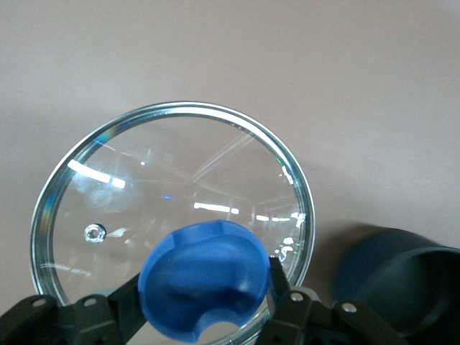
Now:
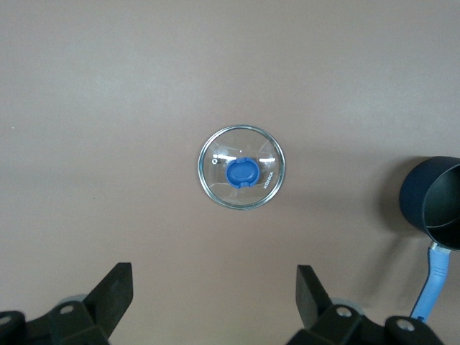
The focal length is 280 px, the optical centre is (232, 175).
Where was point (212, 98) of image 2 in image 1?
[62, 81]
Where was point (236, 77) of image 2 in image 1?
[103, 57]
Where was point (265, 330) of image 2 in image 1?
out of view
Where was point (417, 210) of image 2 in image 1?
hidden
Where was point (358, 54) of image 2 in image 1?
[289, 55]
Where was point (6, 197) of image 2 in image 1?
out of view
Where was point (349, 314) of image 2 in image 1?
on the gripper
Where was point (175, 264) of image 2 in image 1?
out of view
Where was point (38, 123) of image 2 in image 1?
out of view
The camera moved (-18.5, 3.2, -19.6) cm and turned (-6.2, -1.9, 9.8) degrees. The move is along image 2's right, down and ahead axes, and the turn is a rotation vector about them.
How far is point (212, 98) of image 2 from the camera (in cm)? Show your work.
Same point in image 1: (62, 81)
Lens distortion: small
Corrected for the turn = (62, 81) rotated by (6.2, 1.9, -9.8) degrees = (52, 79)
Disparity in x = 52 − 212 = -160 px
Pixels from centre = 52 − 232 = -180 px
Depth = (focal length × move right − pixels from centre × move ahead) / disparity = (280 × (-18.5) − (-180) × (-19.6)) / (-160) = (-5180 − 3528) / (-160) = -8708 / (-160) = 54.4 cm
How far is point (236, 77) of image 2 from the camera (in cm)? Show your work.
Same point in image 1: (103, 57)
Lens distortion: small
Corrected for the turn = (103, 57) rotated by (6.2, 1.9, -9.8) degrees = (87, 46)
Disparity in x = 87 − 236 = -149 px
Pixels from centre = 87 − 232 = -145 px
Depth = (focal length × move right − pixels from centre × move ahead) / disparity = (280 × (-18.5) − (-145) × (-19.6)) / (-149) = (-5180 − 2842) / (-149) = -8022 / (-149) = 53.8 cm
